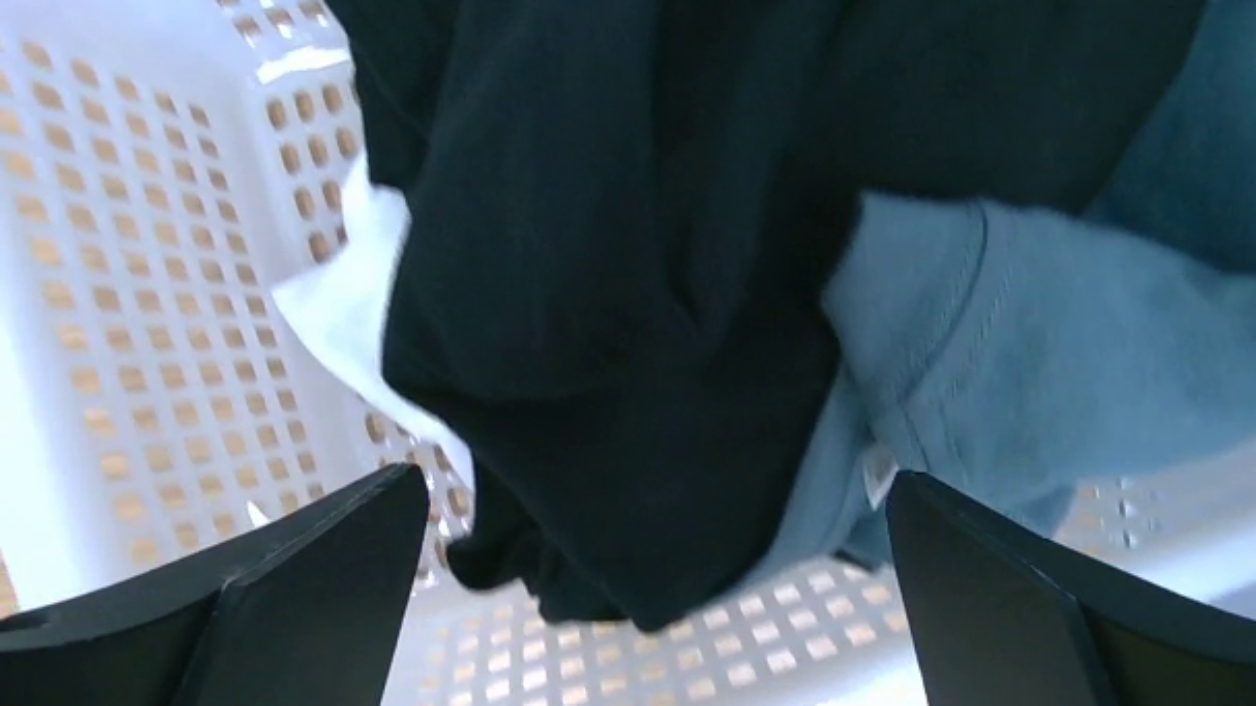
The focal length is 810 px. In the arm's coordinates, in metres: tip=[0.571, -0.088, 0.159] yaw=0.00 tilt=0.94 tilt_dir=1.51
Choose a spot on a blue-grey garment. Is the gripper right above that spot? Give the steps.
Blue-grey garment: at (1077, 348)
Going straight down, the gripper lands at: (640, 478)
Error right in the picture ≈ 0.090 m
Error up in the picture ≈ 0.028 m
Picture right, in the arm's axes = (cos(yaw), sin(yaw)) = (cos(0.00), sin(0.00)) = (1.000, 0.000)
Picture up, in the arm's axes = (-sin(yaw), cos(yaw)) = (0.000, 1.000)
Move = error right * picture right + error up * picture up = 0.090 * (1.000, 0.000) + 0.028 * (0.000, 1.000) = (0.090, 0.028) m
Goal = tip + move = (0.571, -0.088) + (0.090, 0.028) = (0.661, -0.060) m
Length of the move = sqrt(0.090^2 + 0.028^2) = 0.094 m
Lined up (within 0.02 m)? 0.094 >= 0.02, so no
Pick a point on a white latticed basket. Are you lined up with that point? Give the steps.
White latticed basket: at (125, 307)
Going straight down, the gripper lands at: (640, 478)
Error right in the picture ≈ -0.128 m
Error up in the picture ≈ 0.040 m
Picture right, in the arm's axes = (cos(yaw), sin(yaw)) = (cos(0.00), sin(0.00)) = (1.000, 0.000)
Picture up, in the arm's axes = (-sin(yaw), cos(yaw)) = (0.000, 1.000)
Move = error right * picture right + error up * picture up = -0.128 * (1.000, 0.000) + 0.040 * (0.000, 1.000) = (-0.128, 0.040) m
Goal = tip + move = (0.571, -0.088) + (-0.128, 0.040) = (0.443, -0.048) m
Length of the move = sqrt((-0.128)^2 + 0.040^2) = 0.134 m
Lined up (within 0.02 m)? 0.134 >= 0.02, so no
